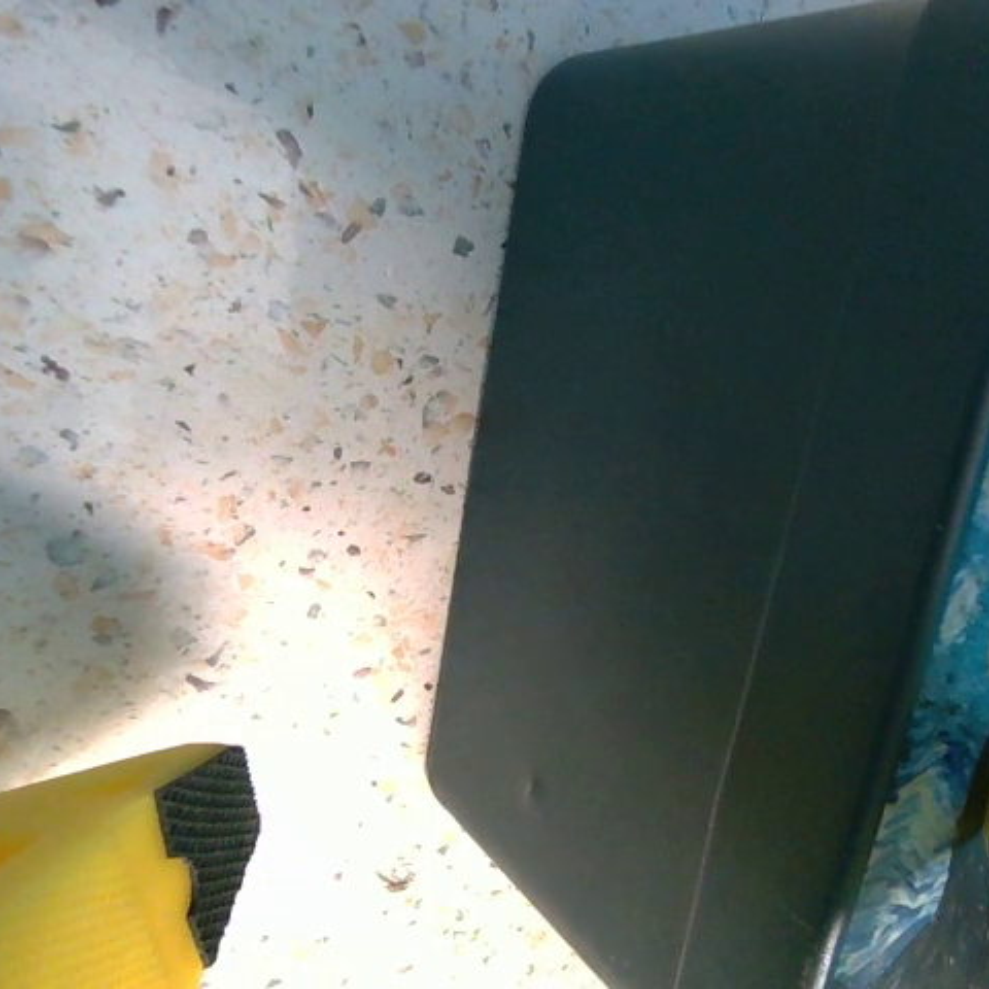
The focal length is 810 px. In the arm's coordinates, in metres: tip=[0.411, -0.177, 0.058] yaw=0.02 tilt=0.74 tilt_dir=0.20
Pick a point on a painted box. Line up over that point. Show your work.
Painted box: at (728, 474)
Where the gripper would land: (614, 787)
Error right in the picture ≈ 0.010 m
Error up in the picture ≈ 0.038 m
Picture right, in the arm's axes = (cos(yaw), sin(yaw)) = (cos(0.02), sin(0.02)) = (1.000, 0.020)
Picture up, in the arm's axes = (-sin(yaw), cos(yaw)) = (-0.020, 1.000)
Move = error right · picture right + error up · picture up = 0.010 · (1.000, 0.020) + 0.038 · (-0.020, 1.000) = (0.009, 0.038) m
Goal = tip + move = (0.411, -0.177) + (0.009, 0.038) = (0.420, -0.139) m
Distance to move = √(0.009² + 0.038²) = 0.039 m
Already lined up (within 0.02 m)? 0.039 ≥ 0.02, so no
